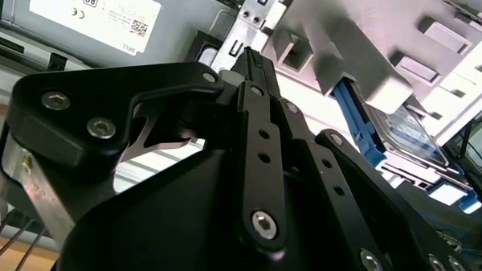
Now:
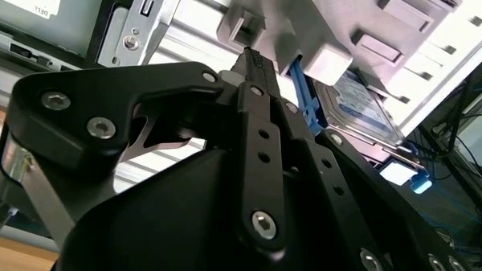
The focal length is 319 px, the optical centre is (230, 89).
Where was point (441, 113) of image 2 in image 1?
hidden
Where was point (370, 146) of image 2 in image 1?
[424, 169]
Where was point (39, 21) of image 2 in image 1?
[126, 57]
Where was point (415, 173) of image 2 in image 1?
[465, 194]
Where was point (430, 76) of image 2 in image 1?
[463, 94]
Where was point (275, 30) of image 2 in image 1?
[317, 51]
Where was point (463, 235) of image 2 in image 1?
[469, 237]
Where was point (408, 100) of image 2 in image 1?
[440, 116]
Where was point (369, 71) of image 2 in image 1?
hidden
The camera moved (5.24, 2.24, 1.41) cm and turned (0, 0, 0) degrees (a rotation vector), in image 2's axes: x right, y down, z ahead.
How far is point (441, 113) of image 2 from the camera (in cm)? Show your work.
In image 1: hidden, so can't triangulate
Depth by eye ≈ 136.3 cm
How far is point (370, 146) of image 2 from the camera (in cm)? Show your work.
In image 1: (424, 169)
Lens distortion: small
With the camera's turn undone = (424, 169) rotated by (0, 0, 0) degrees = (424, 169)
Parallax in x = 424 - 370 = 54 px
Pixels from centre = 424 - 230 = 194 px
Depth = (focal length × move right - pixels from centre × move ahead) / parallax = (319 × 5.24 - 194 × 1.41) / 54 = (1671.56 - 273.54) / 54 = 1398.02 / 54 = 25.9 cm
